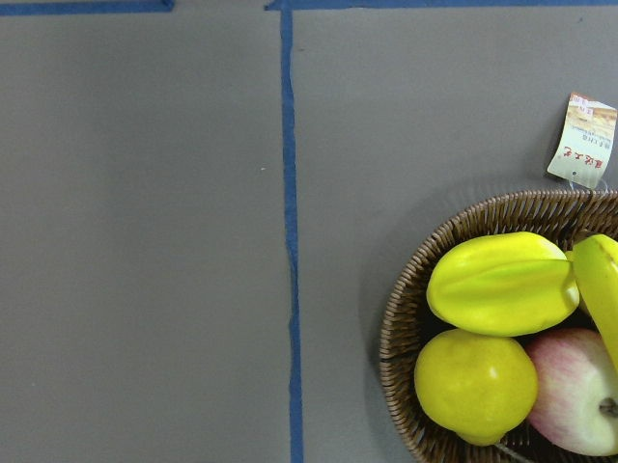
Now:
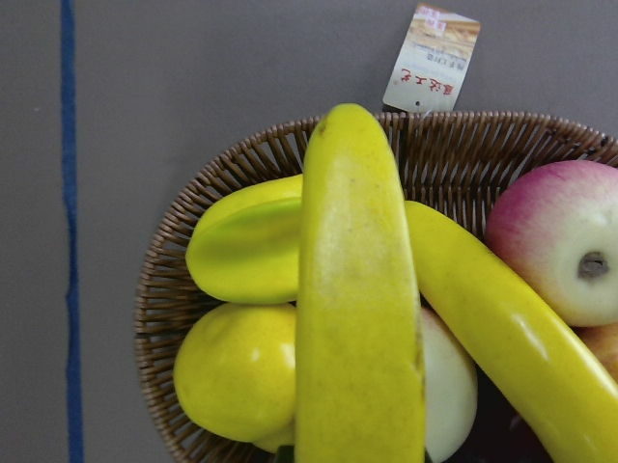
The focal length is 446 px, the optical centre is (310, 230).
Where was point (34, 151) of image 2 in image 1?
[260, 204]
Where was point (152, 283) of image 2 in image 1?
[395, 319]
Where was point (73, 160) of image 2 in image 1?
[294, 212]
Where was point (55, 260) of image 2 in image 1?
[280, 295]
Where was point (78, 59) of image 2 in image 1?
[297, 127]
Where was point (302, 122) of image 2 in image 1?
[515, 195]
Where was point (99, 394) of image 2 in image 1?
[319, 404]
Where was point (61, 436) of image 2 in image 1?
[287, 439]
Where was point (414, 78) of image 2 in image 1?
[574, 154]
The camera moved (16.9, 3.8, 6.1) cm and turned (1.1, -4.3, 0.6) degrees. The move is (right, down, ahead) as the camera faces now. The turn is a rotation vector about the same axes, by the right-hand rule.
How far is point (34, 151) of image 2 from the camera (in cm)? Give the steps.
In image 1: (260, 204)
Lens distortion: small
Without the rotation = (260, 204) rotated by (-1.1, 4.3, -0.6) degrees = (293, 213)
Shift in x = 293 - 34 = 259 px
Pixels from centre = 293 - 310 = -17 px
Depth = (focal length × move right - pixels from centre × move ahead) / shift = (446 × 16.9 - (-17) × 6.1) / 259 = (7537.4 - (-103.7)) / 259 = 7641.1 / 259 = 29.5 cm
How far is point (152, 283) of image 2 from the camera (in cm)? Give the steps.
In image 1: (395, 319)
Lens distortion: small
Without the rotation = (395, 319) rotated by (-1.1, 4.3, -0.6) degrees = (432, 328)
Shift in x = 432 - 152 = 280 px
Pixels from centre = 432 - 310 = 122 px
Depth = (focal length × move right - pixels from centre × move ahead) / shift = (446 × 16.9 - 122 × 6.1) / 280 = (7537.4 - 744.2) / 280 = 6793.2 / 280 = 24.3 cm
